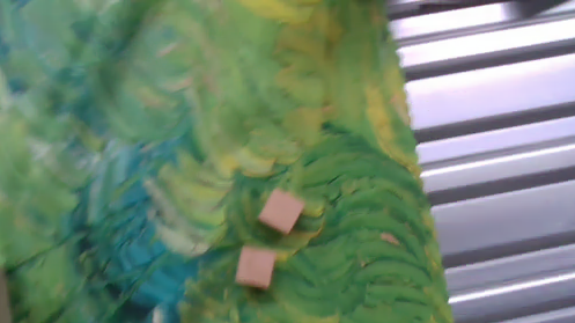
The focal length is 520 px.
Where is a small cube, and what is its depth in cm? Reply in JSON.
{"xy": [279, 215], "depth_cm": 31.0}
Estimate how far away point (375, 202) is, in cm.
33.2
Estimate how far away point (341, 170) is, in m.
0.332
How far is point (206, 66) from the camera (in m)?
0.331
